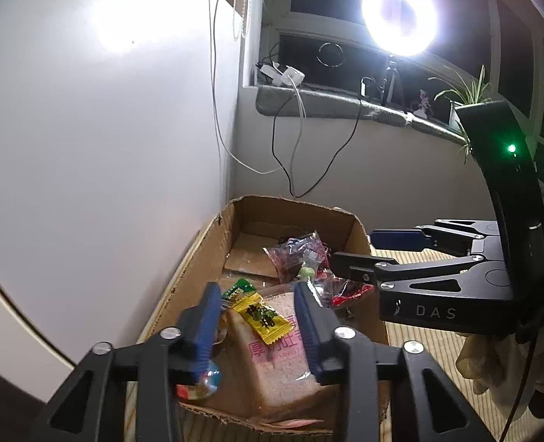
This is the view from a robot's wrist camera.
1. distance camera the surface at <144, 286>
About 23.2 cm from the camera.
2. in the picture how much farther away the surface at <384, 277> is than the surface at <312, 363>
Estimated 4.8 cm.
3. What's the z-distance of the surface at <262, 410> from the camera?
The camera is 12.4 cm from the surface at <262, 410>.
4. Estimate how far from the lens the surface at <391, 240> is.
About 18.2 cm.
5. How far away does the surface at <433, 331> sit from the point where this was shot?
22.1 cm or so.
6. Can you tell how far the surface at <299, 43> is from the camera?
The depth is 107.7 cm.
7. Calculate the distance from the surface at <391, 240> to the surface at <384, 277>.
Just about 7.6 cm.
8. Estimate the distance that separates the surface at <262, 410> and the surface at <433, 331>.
Around 23.2 cm, point to point.
